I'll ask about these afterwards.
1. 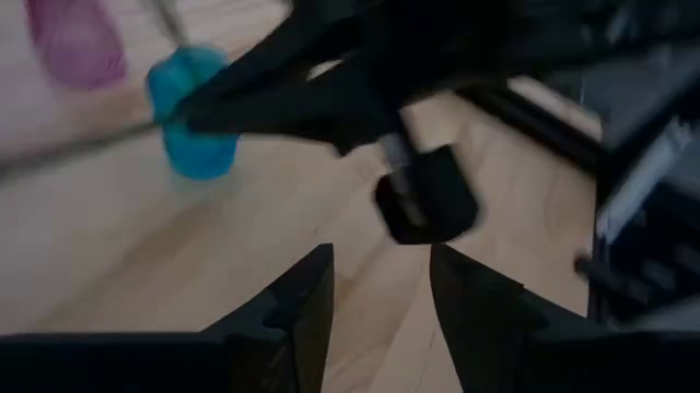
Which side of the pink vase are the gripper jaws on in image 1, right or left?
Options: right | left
right
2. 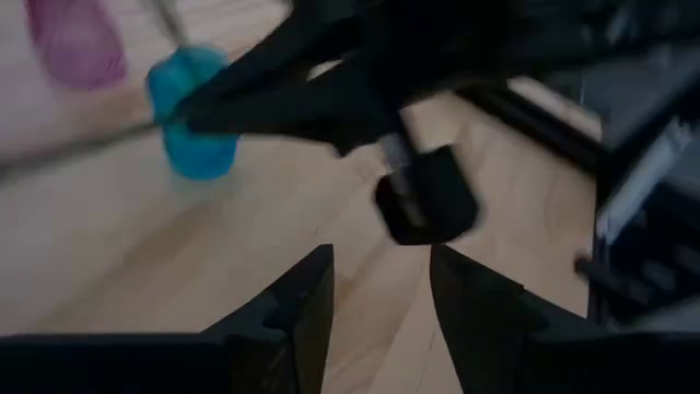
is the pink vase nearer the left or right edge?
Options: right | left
left
